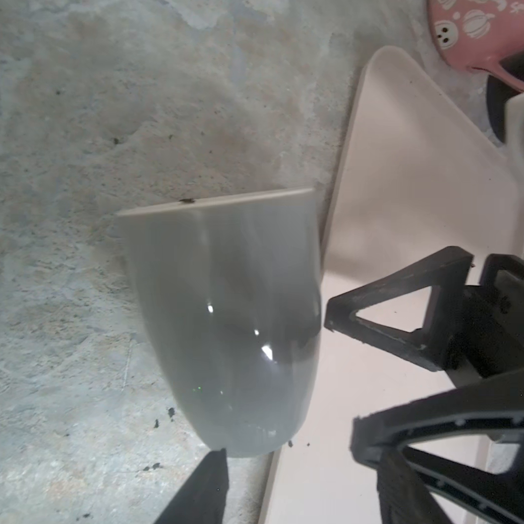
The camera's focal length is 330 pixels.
If the gripper moves 9cm in the direction it points, is it still short of the mug at [503, 6], or not?
Answer: Yes
Lateral offset, tool tip to the mug at [503, 6] (centimeters)?
Answer: Right 14.7cm
Looking through the wrist camera, do I go up or down to face the mug at [503, 6] head-on?
Answer: Up
